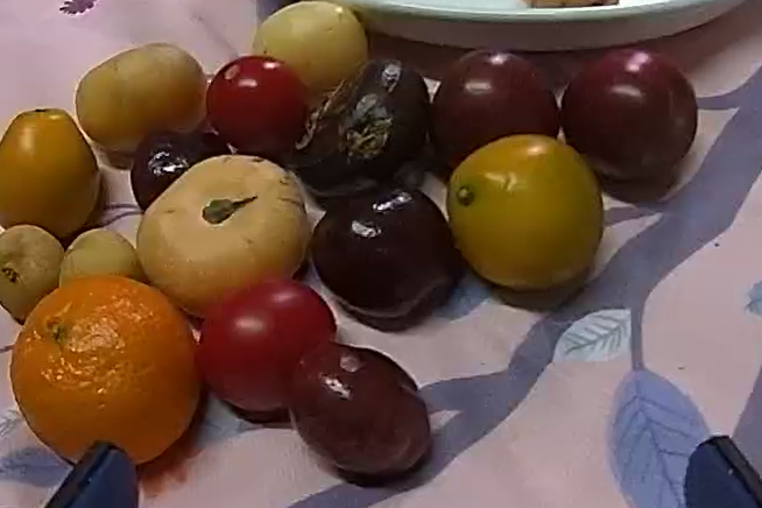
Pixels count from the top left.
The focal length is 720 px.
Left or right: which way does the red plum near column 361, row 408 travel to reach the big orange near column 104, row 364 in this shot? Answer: left
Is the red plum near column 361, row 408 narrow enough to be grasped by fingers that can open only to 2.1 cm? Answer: no
